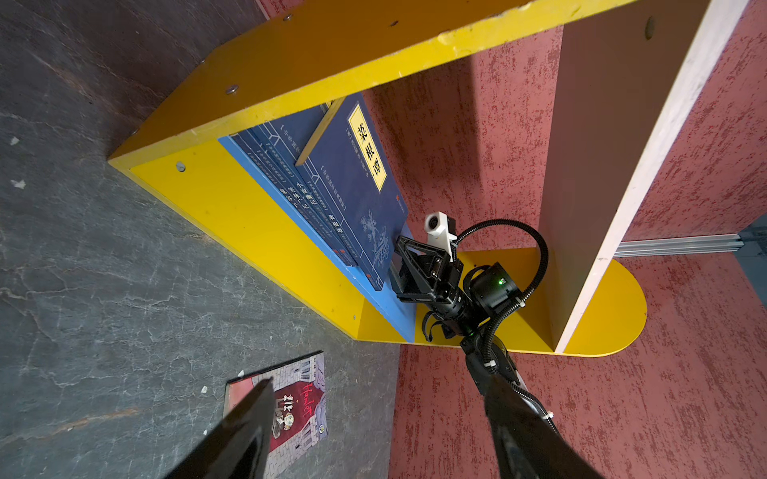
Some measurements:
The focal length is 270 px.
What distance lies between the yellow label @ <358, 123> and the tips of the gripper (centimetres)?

25.7

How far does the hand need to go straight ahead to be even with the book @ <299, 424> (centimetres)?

20.0

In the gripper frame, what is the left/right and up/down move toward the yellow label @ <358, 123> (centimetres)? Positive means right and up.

-2.0, 6.0

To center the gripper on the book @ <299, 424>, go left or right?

left

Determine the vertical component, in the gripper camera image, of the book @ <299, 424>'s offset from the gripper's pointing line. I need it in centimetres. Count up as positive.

-35.5

